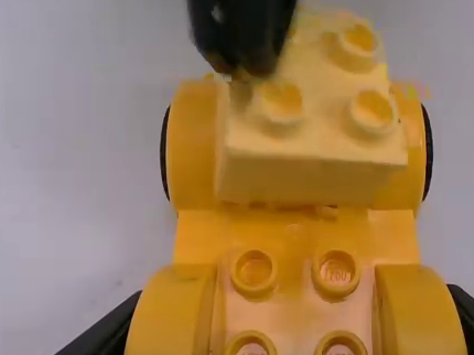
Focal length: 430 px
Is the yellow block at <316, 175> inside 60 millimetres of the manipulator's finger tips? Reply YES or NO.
YES
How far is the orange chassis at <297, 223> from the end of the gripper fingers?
2.0 centimetres
